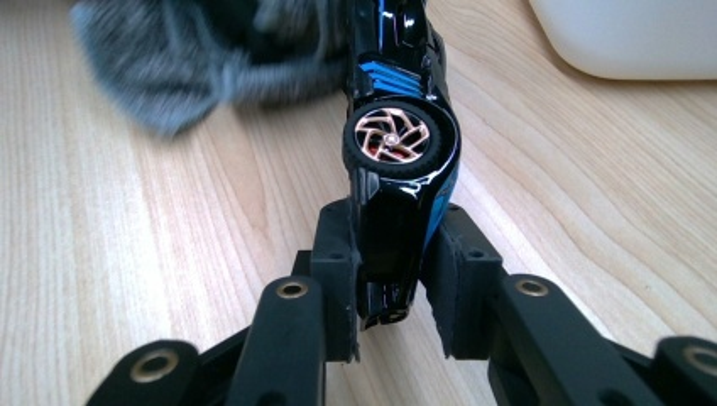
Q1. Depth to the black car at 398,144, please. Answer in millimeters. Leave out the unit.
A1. 75

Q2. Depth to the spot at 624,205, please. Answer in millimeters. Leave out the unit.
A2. 152

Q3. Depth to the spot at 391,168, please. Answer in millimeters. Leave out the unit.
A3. 72

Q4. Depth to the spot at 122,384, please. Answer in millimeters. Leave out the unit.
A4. 51

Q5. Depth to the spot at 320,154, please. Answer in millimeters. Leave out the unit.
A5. 161

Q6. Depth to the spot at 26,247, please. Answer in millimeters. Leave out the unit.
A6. 134

